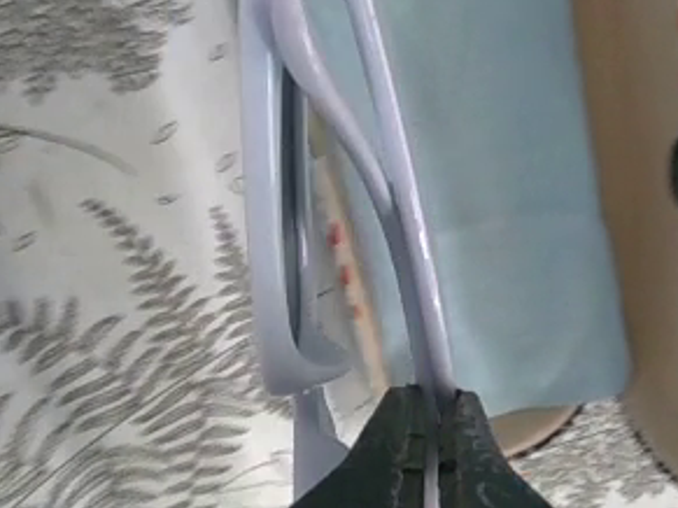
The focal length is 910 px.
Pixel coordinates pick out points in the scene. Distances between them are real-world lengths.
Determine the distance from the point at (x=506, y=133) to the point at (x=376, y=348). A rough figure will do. 2 inches
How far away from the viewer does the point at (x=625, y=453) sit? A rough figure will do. 12 inches
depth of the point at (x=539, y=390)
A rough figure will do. 8 inches
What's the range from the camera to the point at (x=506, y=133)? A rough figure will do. 8 inches
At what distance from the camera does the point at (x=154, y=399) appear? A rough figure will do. 9 inches
